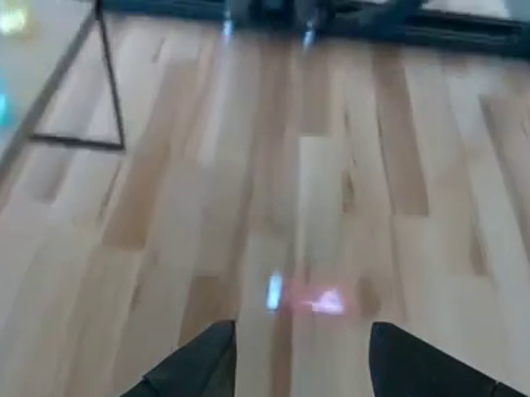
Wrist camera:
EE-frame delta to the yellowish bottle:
left by 18.8 centimeters, then up by 9.9 centimeters, then forward by 26.0 centimeters
